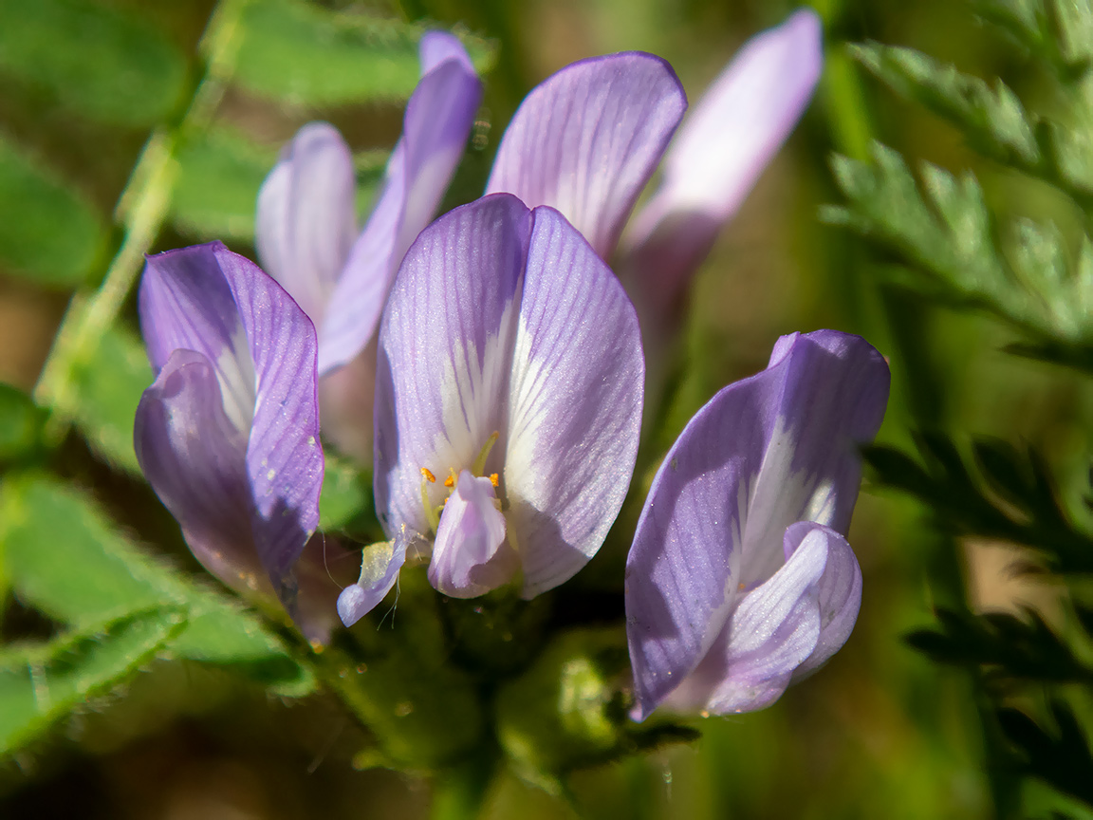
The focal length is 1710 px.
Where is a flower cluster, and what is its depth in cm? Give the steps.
Position in the image: (525, 372)
Edges: (142, 285), (853, 454)
Apparent size = √((853 − 142)² + (454 − 285)²) = 731 px
Real size ≈ 2.2 cm
Depth = focal length × real size / apparent size = 1710 × 2.2 / 731 = 5.1 cm
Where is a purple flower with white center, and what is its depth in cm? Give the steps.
Position in the image: (500, 404)
Edges: (473, 595), (536, 208)
Apparent size = √((536 − 473)² + (595 − 208)²) = 392 px
Real size ≈ 1.1 cm
Depth = focal length × real size / apparent size = 1710 × 1.1 / 392 = 4.8 cm
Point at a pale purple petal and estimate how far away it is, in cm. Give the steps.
Position in the image: (568, 404)
Edges: (555, 585), (575, 231)
Apparent size = √((575 − 555)² + (585 − 231)²) = 355 px
Real size ≈ 1.0 cm
Depth = focal length × real size / apparent size = 1710 × 1.0 / 355 = 4.8 cm
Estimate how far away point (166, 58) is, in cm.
7.4
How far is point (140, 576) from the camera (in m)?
0.06
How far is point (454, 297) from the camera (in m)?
0.05
